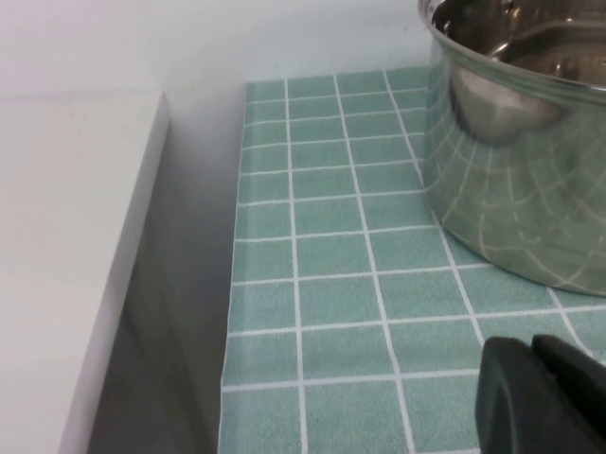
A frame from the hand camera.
The depth of the surface at (340, 335) is 31.0 cm.
For the surface at (389, 77) versus the white ledge at (66, 235), the deeper object is the surface at (389, 77).
The distance between the lens and the surface at (380, 17) is 53.4 cm.
The image puts the surface at (64, 290) at a depth of 36.3 cm.
The camera sees the surface at (75, 411) at a depth of 29.9 cm.
